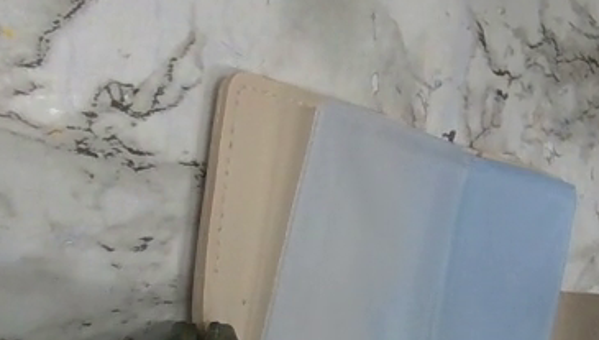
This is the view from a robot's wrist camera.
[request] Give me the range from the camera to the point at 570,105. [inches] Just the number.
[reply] 10.6
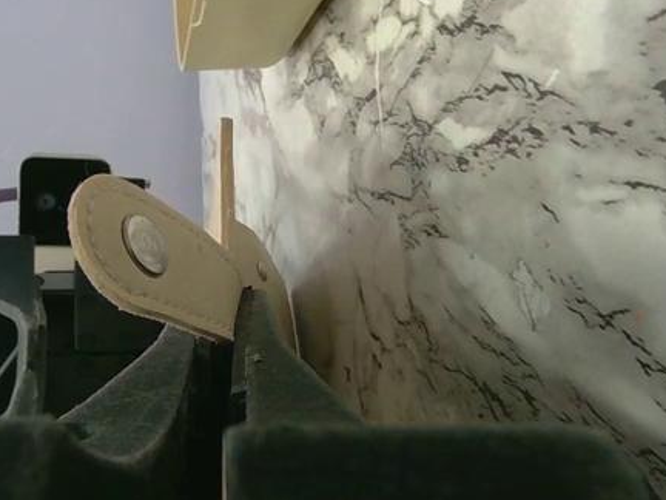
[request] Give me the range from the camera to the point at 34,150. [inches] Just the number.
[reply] 27.5
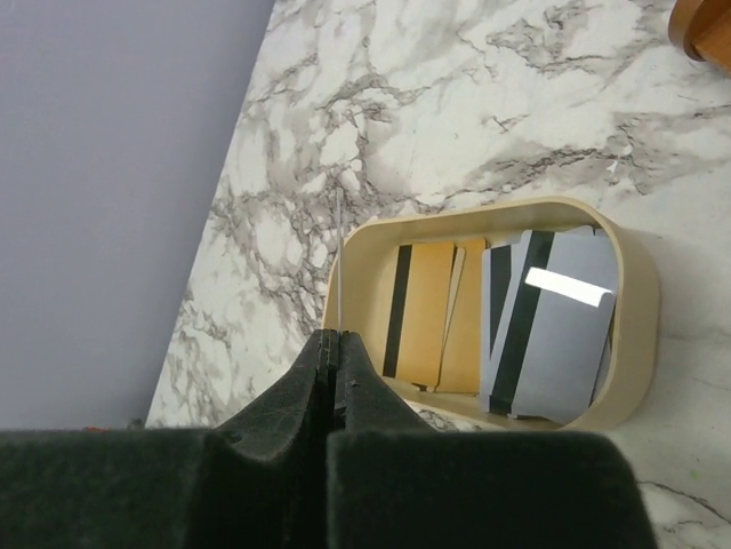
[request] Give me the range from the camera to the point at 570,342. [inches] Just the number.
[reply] 8.8
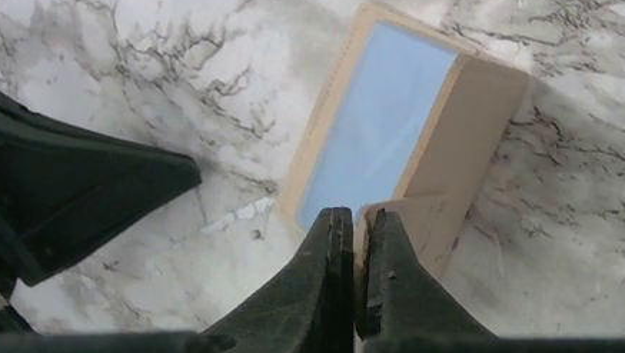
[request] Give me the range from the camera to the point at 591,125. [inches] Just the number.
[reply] 8.2
